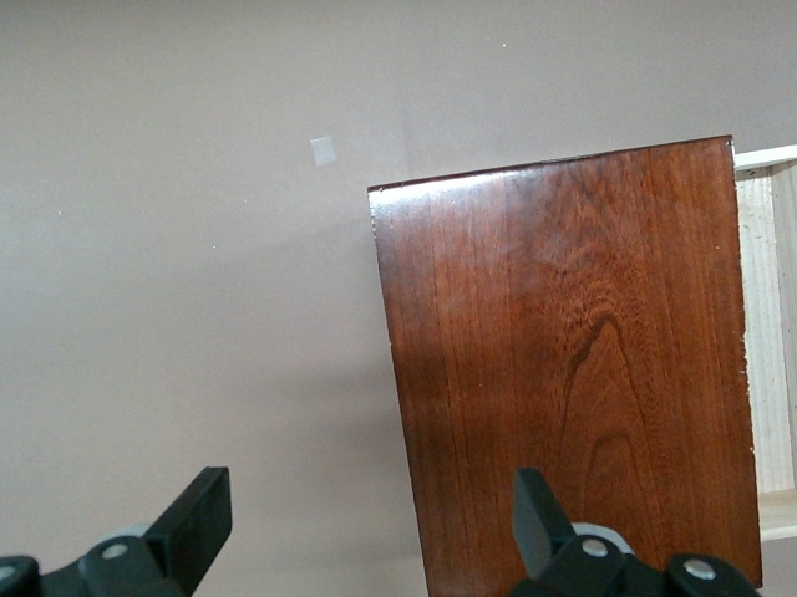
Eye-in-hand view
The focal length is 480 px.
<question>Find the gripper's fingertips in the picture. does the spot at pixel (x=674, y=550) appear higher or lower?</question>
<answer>lower</answer>
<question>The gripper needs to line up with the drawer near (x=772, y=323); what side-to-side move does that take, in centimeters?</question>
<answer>right by 34.3</answer>
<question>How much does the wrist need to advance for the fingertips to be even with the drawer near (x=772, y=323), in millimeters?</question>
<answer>269</answer>
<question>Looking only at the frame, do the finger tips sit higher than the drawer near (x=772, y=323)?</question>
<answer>no</answer>
